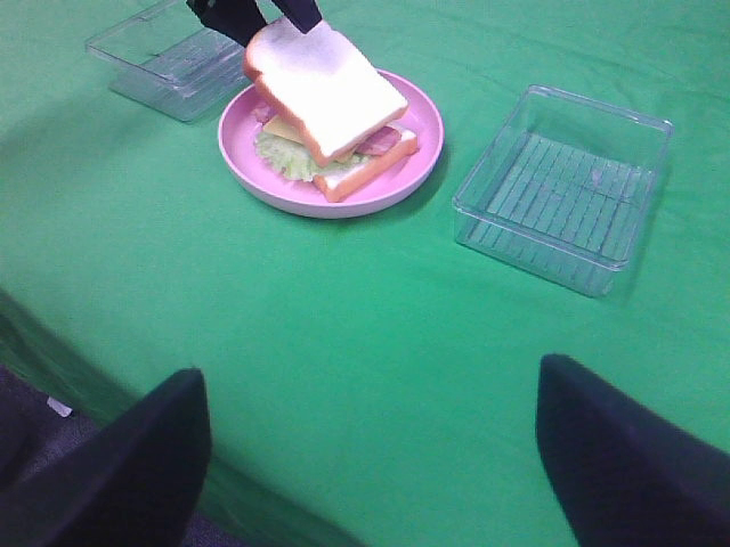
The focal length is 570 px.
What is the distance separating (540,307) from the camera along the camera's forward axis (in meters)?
0.430

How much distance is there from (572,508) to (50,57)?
71.6 cm

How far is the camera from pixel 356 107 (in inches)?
19.72

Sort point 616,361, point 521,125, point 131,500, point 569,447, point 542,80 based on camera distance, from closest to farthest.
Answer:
point 131,500 < point 569,447 < point 616,361 < point 521,125 < point 542,80

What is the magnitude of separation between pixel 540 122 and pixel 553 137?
2.0 cm

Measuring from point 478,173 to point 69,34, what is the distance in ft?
1.708

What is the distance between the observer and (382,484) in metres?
0.343

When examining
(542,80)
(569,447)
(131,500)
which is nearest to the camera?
(131,500)

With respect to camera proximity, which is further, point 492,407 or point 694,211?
point 694,211

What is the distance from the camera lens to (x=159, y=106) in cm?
58.4

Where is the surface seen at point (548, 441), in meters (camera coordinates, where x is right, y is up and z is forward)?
(0.037, -0.038, 0.115)

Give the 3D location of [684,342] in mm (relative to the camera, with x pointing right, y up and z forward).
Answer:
(229, -64, 413)

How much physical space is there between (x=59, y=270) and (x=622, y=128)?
0.498 metres

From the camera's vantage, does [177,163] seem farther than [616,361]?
Yes

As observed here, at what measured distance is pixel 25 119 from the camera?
1.872ft

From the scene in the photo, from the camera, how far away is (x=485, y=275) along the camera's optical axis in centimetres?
45.0

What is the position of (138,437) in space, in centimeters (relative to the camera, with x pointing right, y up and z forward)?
(-3.5, -2.8, 8.8)

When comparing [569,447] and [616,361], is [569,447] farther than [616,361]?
No

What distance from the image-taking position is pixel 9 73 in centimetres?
62.3

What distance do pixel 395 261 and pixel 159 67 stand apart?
0.369m

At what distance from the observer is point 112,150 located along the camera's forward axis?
54.1 centimetres

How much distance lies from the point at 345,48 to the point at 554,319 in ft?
0.970

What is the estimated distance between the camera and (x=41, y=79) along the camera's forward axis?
61.6 centimetres
